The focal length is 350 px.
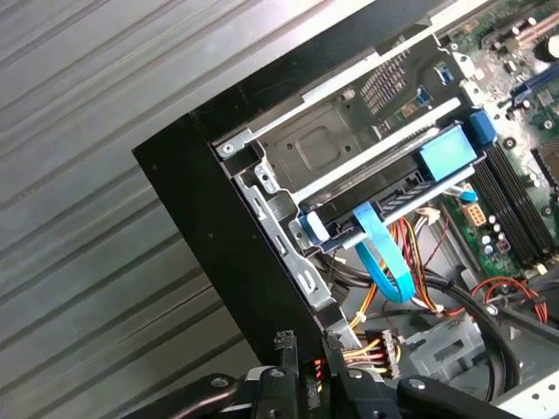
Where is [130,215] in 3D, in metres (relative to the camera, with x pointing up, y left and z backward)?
(-0.001, 0.152, -0.350)

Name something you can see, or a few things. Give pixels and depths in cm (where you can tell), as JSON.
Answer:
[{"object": "blue ribbon cable", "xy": [388, 247]}, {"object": "disk", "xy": [441, 153], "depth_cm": 18.9}]

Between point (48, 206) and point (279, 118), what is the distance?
0.967 ft

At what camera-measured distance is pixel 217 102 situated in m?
0.171

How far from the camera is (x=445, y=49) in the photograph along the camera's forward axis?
187 mm

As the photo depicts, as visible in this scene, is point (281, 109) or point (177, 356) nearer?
point (281, 109)

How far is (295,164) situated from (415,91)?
0.457ft

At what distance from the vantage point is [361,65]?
0.178m

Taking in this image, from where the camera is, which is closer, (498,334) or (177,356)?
(498,334)

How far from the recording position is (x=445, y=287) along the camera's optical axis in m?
0.292

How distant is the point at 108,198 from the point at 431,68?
310mm

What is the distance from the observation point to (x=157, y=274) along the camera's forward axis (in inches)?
13.89

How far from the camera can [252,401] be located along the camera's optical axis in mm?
98

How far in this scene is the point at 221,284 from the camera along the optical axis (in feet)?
0.573

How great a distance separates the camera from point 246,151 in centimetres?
17.8

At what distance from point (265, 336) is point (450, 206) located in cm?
24.5

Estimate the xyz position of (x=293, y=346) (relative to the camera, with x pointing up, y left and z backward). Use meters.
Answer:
(-0.057, -0.006, -0.147)

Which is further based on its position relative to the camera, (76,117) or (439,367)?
(76,117)
